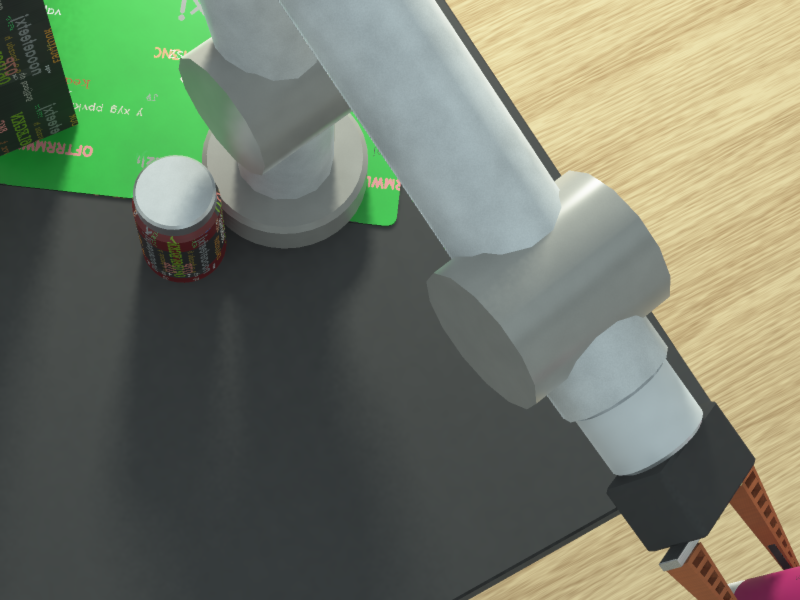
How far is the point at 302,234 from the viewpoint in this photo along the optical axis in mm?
1283

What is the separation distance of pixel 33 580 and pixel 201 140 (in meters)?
0.367

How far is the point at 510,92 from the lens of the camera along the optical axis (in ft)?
7.423

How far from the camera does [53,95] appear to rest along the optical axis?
128.5 centimetres

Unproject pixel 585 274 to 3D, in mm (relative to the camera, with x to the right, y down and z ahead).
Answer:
(104, -14, 951)

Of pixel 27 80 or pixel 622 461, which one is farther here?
pixel 27 80

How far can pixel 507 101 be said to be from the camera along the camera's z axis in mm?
1365

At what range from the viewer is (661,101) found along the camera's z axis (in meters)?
2.267

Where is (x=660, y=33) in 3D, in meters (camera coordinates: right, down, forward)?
(0.355, -0.363, 2.307)

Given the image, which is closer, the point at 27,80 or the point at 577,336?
the point at 577,336

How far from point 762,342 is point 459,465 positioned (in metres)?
0.987

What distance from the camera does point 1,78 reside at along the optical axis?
123.1cm

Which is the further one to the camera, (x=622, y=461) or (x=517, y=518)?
(x=517, y=518)

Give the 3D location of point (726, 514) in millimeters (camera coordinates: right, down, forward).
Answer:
(396, 260, 2055)

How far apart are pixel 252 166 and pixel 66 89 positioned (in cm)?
19.4

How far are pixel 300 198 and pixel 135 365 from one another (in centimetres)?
17.7

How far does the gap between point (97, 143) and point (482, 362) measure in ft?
1.531

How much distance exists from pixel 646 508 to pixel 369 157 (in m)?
0.452

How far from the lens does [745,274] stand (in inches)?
85.69

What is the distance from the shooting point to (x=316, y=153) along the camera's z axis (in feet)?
4.044

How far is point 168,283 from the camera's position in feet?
4.245
